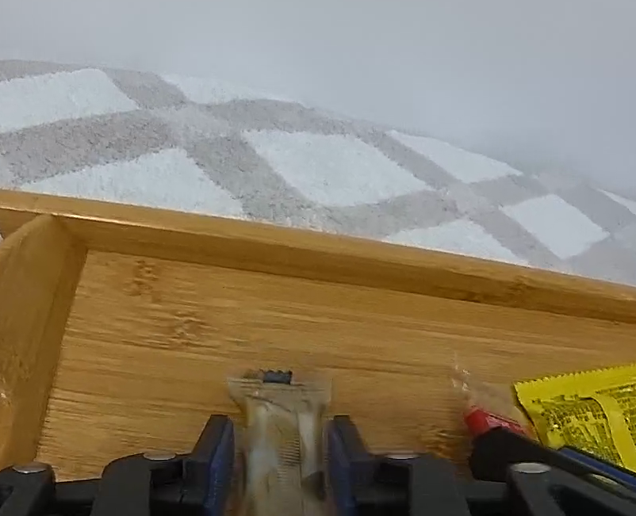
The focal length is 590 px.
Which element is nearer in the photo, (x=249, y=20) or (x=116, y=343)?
(x=116, y=343)

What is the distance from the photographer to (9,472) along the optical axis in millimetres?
84

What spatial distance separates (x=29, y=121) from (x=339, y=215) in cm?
18.3

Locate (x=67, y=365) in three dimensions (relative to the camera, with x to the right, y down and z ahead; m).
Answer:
(-0.081, 0.034, 0.177)

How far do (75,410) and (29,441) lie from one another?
1.8cm

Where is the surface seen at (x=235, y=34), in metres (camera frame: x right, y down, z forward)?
(-0.056, -0.158, 0.394)

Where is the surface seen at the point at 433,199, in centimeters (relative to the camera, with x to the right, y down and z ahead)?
(6.8, -3.5, 34.5)

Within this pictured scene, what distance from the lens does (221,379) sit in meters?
0.19

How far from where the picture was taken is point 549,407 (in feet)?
0.67

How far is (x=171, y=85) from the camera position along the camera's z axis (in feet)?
1.26

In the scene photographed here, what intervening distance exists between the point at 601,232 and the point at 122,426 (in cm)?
34.7

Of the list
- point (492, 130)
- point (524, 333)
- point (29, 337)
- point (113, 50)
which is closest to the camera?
point (29, 337)

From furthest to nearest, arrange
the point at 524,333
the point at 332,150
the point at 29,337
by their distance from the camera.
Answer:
the point at 332,150, the point at 524,333, the point at 29,337

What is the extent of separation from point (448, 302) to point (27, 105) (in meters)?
0.27

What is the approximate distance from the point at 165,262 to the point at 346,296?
7.2 cm

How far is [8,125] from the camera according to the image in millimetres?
296

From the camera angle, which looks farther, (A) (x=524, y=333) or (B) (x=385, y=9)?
(B) (x=385, y=9)

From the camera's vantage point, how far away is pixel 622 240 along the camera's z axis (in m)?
0.39

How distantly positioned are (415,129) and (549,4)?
0.14m

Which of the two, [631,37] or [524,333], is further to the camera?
[631,37]

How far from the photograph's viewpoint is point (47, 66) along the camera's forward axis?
372mm

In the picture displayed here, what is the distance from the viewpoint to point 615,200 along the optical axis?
462mm

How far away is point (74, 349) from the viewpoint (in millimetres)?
183
